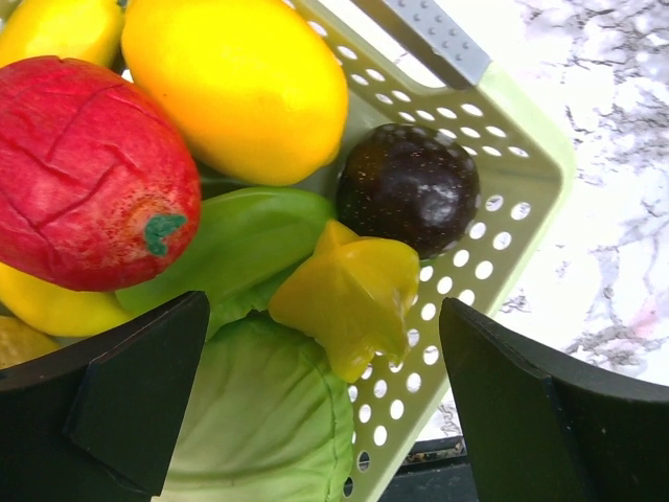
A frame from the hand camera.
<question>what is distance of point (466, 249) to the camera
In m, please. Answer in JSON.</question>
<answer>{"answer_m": 0.190}</answer>
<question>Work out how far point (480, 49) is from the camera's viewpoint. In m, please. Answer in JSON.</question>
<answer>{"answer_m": 0.132}</answer>
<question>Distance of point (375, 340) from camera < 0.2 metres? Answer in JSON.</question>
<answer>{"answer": true}</answer>
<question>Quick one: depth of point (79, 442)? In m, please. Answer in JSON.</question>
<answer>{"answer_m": 0.078}</answer>
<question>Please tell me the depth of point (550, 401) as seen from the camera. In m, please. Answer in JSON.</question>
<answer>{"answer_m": 0.070}</answer>
